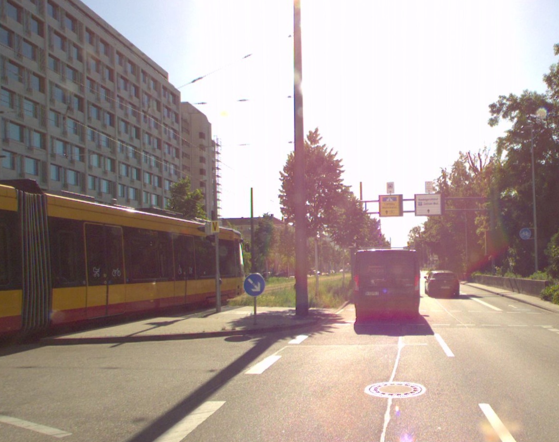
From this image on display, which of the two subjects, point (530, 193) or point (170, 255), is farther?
point (530, 193)

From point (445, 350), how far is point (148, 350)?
18.3ft

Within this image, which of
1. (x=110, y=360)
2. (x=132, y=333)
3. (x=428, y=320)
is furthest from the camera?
(x=428, y=320)

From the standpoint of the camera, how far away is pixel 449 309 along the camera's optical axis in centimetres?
1695

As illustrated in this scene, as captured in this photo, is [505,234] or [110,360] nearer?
[110,360]

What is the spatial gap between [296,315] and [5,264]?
788cm

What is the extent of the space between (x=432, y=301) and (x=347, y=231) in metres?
11.0

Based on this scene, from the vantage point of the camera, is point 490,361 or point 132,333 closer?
point 490,361

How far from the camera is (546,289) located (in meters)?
19.3

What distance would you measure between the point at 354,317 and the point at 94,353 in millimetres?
7729

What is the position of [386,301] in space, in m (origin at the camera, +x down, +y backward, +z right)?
(2.33, -13.37, 3.21)

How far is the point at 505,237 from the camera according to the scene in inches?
1385

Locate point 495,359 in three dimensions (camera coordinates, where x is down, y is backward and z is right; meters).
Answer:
(2.29, -7.22, 3.64)

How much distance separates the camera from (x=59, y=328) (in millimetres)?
12058

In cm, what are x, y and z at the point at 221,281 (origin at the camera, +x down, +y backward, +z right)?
(212, -1716, -184)

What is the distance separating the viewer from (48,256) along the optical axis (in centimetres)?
1194

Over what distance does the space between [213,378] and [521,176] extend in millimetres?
30084

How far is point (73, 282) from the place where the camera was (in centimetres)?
1237

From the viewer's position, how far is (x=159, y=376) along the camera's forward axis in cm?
709

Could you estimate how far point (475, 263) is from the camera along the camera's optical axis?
49905 millimetres

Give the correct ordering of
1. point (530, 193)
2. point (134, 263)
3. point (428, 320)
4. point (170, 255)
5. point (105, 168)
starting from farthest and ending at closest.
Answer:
point (105, 168), point (530, 193), point (170, 255), point (134, 263), point (428, 320)

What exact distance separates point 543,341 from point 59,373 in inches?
349

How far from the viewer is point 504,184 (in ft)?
107
